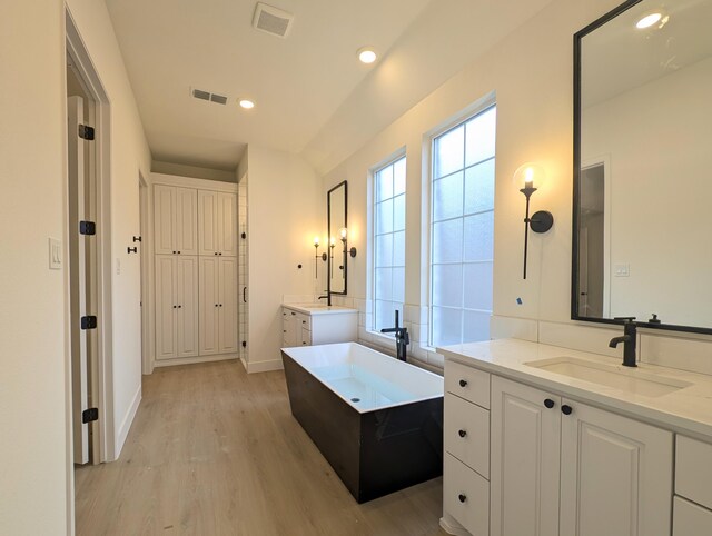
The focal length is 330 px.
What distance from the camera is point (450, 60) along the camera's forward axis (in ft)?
7.70

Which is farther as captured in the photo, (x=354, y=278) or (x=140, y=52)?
(x=354, y=278)

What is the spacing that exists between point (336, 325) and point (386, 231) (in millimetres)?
1217

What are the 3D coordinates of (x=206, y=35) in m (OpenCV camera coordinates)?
(-1.08, -1.69, 2.38)

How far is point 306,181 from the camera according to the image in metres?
4.82

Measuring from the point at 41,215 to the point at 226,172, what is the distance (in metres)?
4.66

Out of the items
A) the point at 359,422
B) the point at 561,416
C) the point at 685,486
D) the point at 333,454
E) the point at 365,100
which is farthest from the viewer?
the point at 365,100

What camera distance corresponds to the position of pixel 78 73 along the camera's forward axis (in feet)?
6.34

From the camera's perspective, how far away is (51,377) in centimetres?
128

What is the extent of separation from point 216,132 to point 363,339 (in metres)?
3.08

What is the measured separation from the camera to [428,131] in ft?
9.02

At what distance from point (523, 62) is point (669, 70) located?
78 centimetres

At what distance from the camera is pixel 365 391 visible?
306cm

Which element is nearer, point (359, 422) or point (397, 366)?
point (359, 422)

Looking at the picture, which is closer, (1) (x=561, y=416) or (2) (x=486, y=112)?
(1) (x=561, y=416)

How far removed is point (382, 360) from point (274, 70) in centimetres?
273

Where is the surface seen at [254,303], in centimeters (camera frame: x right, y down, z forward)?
(-137, 47, 445)

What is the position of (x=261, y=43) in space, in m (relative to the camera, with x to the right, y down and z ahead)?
(-0.71, -1.69, 2.48)

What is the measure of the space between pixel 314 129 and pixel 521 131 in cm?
265

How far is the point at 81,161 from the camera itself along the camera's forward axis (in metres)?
2.21

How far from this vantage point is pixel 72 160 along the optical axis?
2.21 m

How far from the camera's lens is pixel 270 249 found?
455cm

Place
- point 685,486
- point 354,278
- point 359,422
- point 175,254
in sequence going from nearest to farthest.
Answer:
point 685,486 → point 359,422 → point 354,278 → point 175,254
